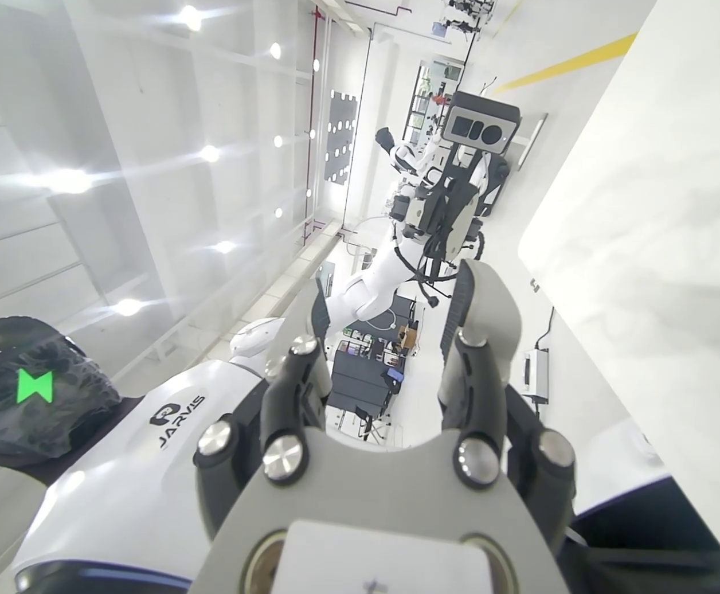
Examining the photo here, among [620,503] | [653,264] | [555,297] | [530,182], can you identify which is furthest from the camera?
[530,182]

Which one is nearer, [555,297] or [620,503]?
[555,297]

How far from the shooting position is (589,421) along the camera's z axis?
38.98 inches

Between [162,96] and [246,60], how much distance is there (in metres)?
2.030

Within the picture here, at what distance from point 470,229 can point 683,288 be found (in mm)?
253

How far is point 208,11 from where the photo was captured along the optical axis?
4.378 meters

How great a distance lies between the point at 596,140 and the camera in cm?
41.9

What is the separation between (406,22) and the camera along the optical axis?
6.236m

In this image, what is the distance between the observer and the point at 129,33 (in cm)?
370.3

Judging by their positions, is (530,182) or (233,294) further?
(233,294)

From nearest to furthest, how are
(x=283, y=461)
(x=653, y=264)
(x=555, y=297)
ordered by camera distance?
(x=283, y=461) → (x=653, y=264) → (x=555, y=297)

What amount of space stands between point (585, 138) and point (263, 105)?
292.92 inches

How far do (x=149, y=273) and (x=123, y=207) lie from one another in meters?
1.190

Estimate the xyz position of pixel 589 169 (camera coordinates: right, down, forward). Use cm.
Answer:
(42.8, -23.8, 41.9)

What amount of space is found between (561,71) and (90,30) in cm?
569.6

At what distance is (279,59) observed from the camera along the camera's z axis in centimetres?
590.2

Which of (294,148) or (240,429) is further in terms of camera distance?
(294,148)

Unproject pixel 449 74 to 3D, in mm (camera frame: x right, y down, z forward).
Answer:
(2487, -6153, 6372)

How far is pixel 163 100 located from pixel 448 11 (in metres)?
6.656

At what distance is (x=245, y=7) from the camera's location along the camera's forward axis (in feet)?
15.969

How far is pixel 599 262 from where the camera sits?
35.5cm

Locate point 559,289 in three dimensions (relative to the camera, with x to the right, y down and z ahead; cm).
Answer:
(36.1, -1.5, 42.7)

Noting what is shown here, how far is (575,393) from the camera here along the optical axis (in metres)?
1.088
